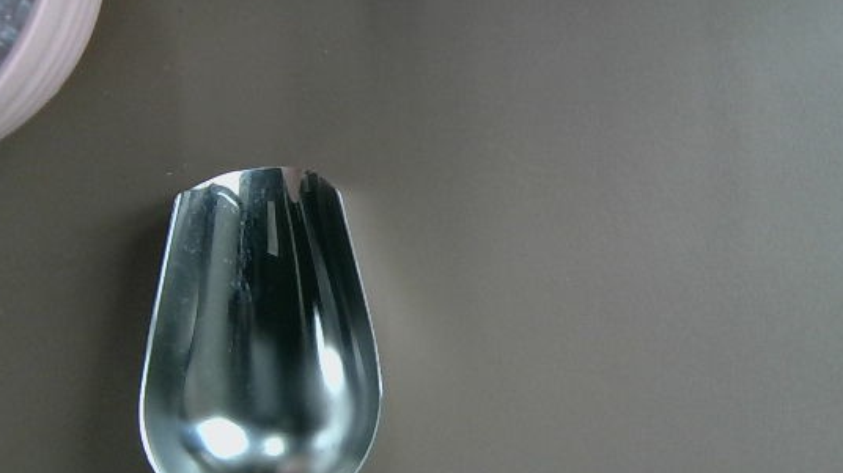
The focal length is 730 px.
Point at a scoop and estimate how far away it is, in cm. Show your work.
Location: (260, 396)
Edges: (143, 379), (379, 413)
Apparent size = √((379 - 143)² + (413 - 379)²) = 238 px
True size ≈ 9.8 cm
Depth = focal length · true size / apparent size = 730 · 9.8 / 238 = 30.1 cm
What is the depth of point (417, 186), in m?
0.335
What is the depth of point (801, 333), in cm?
34.4
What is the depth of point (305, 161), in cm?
33.2
